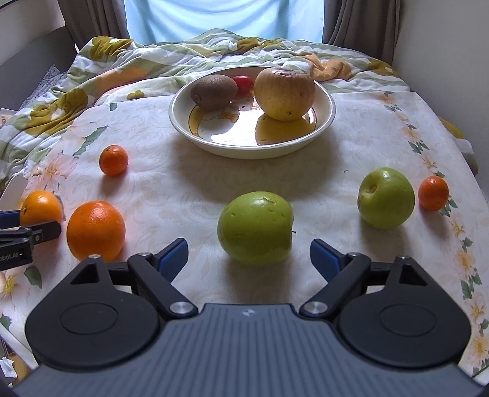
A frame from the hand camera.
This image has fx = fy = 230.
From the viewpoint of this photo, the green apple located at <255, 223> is 140 millimetres away.
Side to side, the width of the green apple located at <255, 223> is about 49 millimetres.
